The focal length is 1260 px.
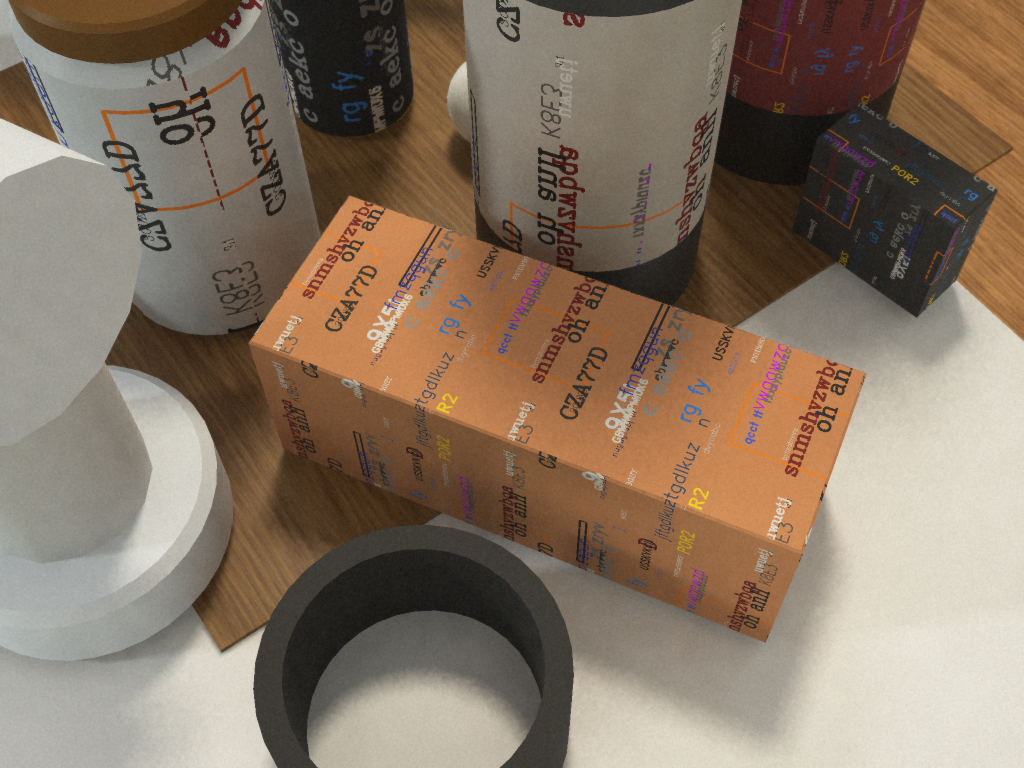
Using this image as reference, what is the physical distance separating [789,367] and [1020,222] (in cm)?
144.7

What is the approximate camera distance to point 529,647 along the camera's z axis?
0.397m

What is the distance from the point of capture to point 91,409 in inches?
14.03

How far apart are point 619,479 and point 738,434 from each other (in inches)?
1.55

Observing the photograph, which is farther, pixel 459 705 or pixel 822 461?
pixel 459 705

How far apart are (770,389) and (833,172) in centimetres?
12.2

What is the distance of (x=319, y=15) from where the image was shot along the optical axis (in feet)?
1.569

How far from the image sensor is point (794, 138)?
49.9 centimetres

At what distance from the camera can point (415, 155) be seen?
533mm

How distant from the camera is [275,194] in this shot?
0.437m

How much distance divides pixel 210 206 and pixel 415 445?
10.6 centimetres

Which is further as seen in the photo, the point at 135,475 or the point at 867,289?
the point at 867,289

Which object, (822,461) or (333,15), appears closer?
(822,461)

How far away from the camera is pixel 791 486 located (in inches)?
14.46

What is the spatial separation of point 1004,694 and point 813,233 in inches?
7.45

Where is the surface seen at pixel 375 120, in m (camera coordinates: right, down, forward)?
(-0.057, -0.111, 0.529)

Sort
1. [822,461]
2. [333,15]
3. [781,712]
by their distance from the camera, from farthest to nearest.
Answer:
[333,15]
[781,712]
[822,461]

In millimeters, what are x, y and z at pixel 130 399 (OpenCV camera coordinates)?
(-130, 5, 427)

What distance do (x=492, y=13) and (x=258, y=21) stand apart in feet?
0.245

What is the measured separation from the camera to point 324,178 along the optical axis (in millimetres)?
527

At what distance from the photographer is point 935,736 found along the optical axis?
0.398 m

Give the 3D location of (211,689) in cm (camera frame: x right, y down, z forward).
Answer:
(-9.8, 10.0, 40.9)

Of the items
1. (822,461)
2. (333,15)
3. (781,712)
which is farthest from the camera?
(333,15)
